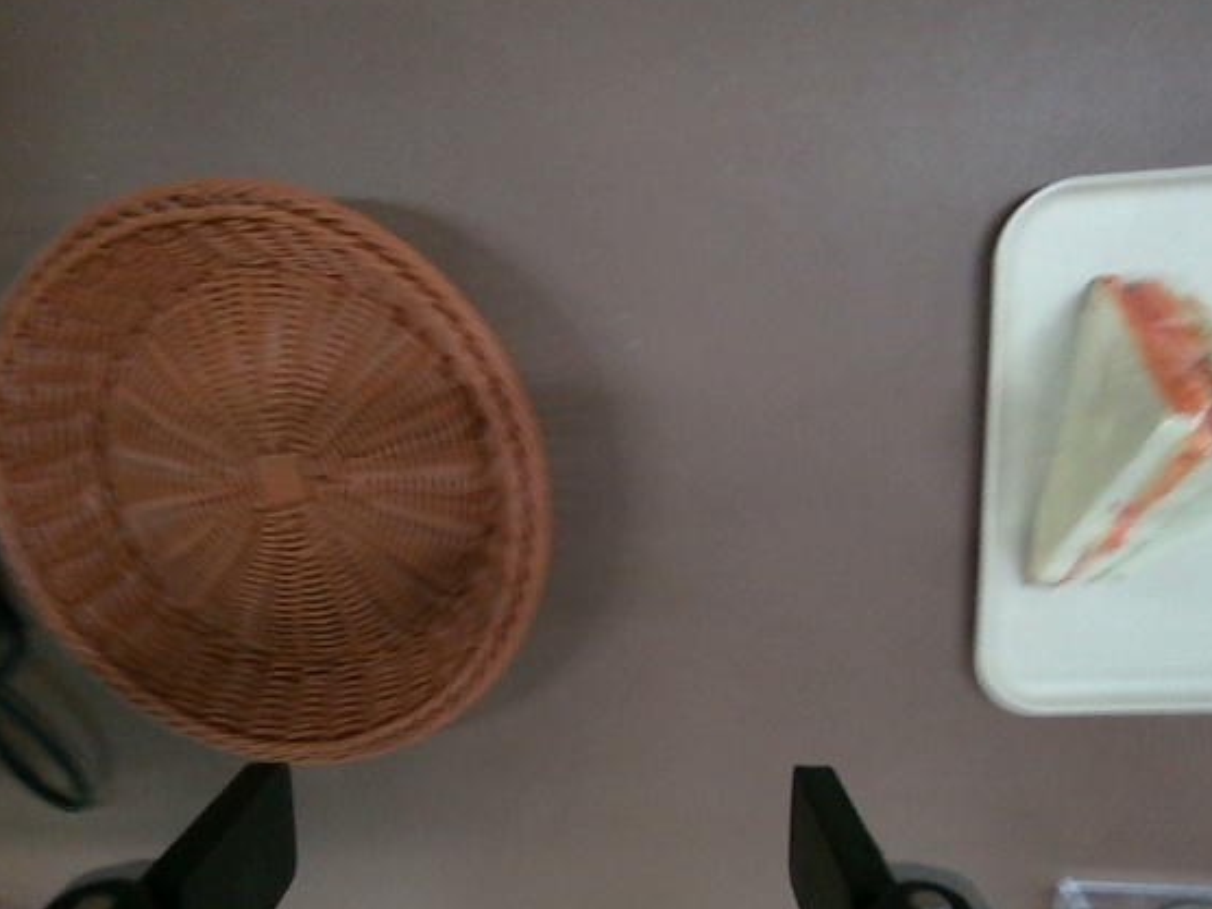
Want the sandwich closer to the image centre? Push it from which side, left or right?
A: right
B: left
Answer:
A
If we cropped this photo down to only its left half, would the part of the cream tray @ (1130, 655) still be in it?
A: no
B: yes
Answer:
A
